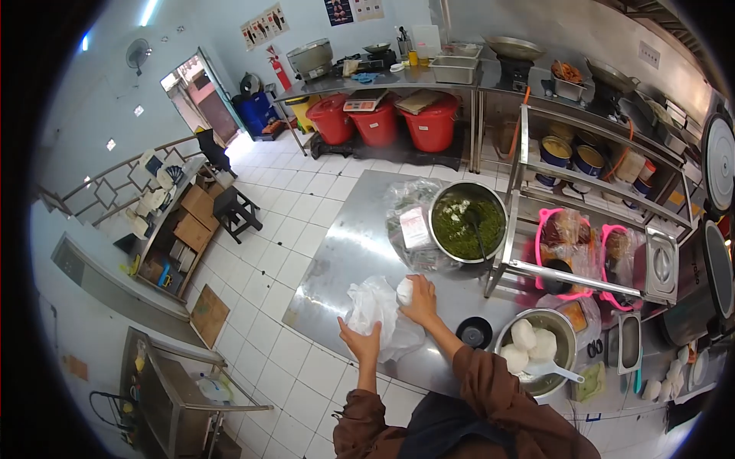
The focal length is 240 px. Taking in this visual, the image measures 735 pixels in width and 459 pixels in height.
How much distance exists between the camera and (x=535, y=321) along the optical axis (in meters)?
0.513

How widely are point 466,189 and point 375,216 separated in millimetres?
324

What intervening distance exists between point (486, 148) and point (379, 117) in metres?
1.074

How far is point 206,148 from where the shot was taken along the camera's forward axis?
2257mm

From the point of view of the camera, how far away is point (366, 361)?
1.432 ft

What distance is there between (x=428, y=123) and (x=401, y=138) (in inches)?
14.45

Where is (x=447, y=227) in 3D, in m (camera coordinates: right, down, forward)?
(0.172, -0.001, 0.686)

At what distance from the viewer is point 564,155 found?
1436mm

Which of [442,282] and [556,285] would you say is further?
[442,282]

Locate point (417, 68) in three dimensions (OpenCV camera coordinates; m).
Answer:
(0.246, -1.425, 1.732)

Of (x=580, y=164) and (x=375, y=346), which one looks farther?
(x=580, y=164)

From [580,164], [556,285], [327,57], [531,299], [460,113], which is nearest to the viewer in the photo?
[556,285]

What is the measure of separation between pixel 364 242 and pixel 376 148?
65.88 inches

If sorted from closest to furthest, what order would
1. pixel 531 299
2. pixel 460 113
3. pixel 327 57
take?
pixel 531 299, pixel 327 57, pixel 460 113

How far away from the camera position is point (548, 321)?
1.612 feet

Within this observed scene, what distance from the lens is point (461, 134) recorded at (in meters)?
2.132

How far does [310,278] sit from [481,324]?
1.808ft

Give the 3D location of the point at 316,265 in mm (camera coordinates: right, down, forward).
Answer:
(-247, 129, 763)

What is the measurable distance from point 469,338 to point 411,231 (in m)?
0.350

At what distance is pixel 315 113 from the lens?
2.162 meters

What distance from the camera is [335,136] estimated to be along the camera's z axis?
2300mm

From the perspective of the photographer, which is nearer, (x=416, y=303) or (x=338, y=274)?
(x=416, y=303)

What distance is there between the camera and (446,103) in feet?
5.610
